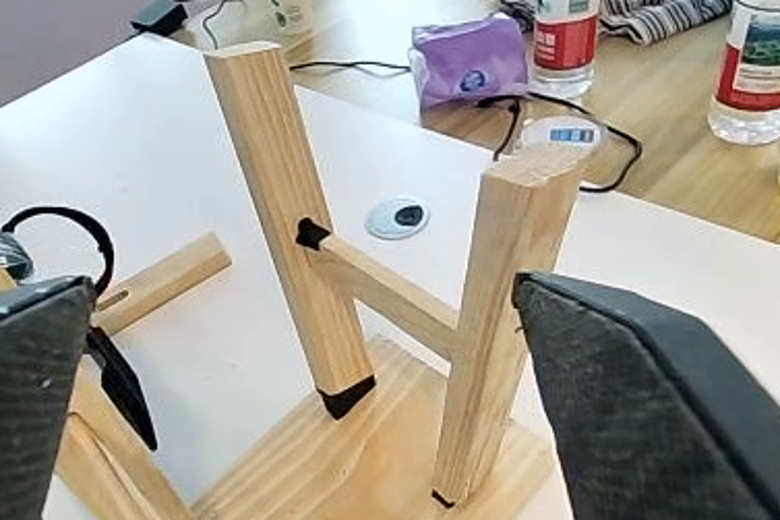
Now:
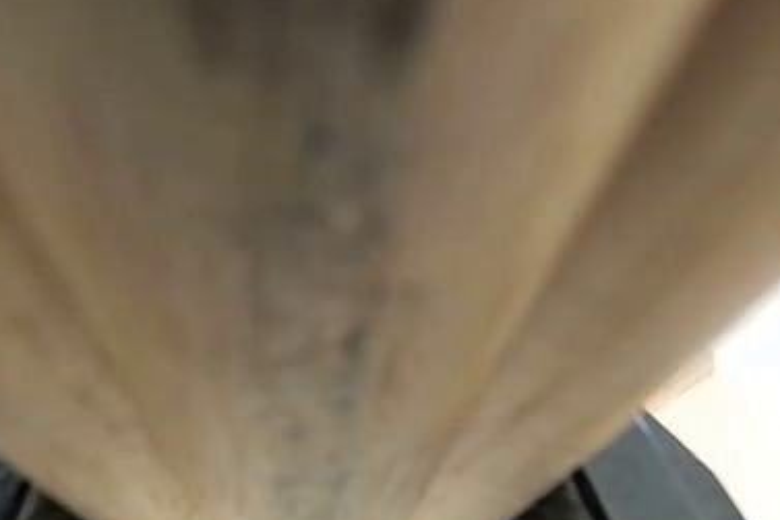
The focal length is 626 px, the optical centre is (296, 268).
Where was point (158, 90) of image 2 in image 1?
out of view
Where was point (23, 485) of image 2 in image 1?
on the gripper
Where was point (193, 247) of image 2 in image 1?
out of view
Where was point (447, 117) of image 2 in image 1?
out of view
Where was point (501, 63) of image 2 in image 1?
out of view
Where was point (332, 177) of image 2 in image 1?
out of view
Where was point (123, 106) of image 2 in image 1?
out of view
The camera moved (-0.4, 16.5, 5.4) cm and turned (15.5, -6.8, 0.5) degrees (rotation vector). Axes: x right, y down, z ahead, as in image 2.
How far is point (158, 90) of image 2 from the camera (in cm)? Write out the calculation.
Match in image 1: out of view, so can't triangulate
Depth ≈ 3.8 cm
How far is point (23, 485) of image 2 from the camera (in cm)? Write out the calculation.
Match in image 1: it moves with the camera, so can't triangulate
Depth ≈ 6.0 cm
